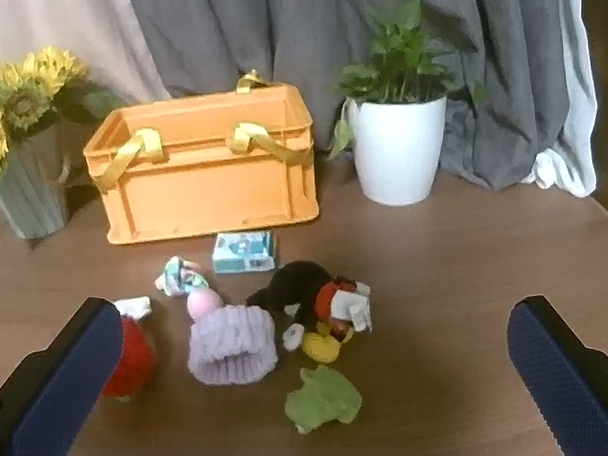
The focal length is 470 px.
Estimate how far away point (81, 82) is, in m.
0.69
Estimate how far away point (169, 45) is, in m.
0.75
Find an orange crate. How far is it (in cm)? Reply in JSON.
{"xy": [199, 165], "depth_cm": 56.5}
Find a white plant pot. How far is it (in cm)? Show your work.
Pixel: (398, 141)
Endpoints: (354, 154), (440, 150)
Apparent size = √((440 − 354)² + (154 − 150)²) = 86 px
Actual size ≈ 11.8 cm
Distance = focal length × actual size / apparent size = 470 × 11.8 / 86 = 64.5 cm
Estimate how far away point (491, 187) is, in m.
0.67
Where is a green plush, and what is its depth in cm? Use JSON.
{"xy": [326, 396], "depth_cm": 33.6}
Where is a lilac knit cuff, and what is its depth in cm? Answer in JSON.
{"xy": [232, 348], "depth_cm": 36.5}
